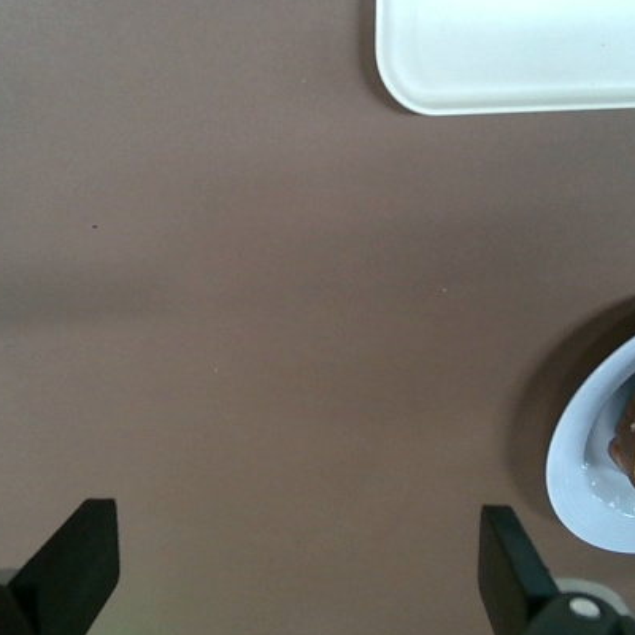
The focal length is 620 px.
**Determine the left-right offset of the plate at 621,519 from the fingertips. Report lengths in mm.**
right by 225 mm

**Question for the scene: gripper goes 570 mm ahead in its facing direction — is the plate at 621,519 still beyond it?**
no

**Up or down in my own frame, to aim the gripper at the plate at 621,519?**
down

